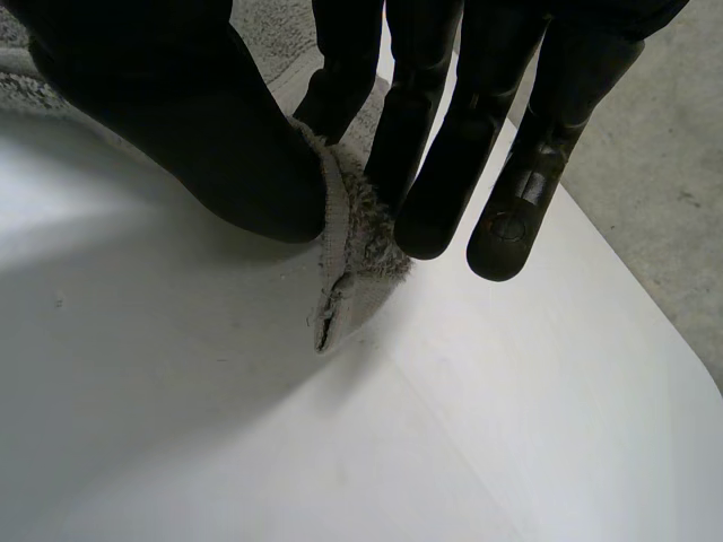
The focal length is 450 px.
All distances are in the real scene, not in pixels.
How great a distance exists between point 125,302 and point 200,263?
1.16 inches

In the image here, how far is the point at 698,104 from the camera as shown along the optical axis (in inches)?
20.99

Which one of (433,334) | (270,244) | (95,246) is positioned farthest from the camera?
(433,334)

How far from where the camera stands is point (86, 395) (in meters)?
0.110

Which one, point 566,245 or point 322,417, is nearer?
point 322,417

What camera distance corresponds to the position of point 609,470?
0.264 meters

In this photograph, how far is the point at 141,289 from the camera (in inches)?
5.29

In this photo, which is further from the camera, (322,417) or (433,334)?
(433,334)

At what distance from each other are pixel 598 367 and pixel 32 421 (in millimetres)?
353

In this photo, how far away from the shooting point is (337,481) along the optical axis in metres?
0.142

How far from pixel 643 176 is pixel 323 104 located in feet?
1.931

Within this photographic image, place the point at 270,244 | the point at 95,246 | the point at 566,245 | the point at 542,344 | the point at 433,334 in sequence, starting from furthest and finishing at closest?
the point at 566,245 > the point at 542,344 > the point at 433,334 > the point at 270,244 > the point at 95,246

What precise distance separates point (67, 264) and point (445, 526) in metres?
0.153

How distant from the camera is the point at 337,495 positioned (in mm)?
139

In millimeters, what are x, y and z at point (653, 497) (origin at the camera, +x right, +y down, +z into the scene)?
(191, 148, 284)

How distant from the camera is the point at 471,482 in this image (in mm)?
182

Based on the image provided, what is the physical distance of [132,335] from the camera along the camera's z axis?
12.5 centimetres

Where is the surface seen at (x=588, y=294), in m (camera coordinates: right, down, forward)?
(0.220, 0.026, 0.423)

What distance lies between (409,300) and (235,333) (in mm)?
100

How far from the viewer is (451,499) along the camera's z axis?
0.557 ft

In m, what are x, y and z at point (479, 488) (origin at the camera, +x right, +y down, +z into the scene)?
(0.050, 0.091, 0.183)

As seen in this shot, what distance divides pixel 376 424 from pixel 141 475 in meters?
0.083

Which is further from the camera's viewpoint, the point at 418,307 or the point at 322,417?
the point at 418,307
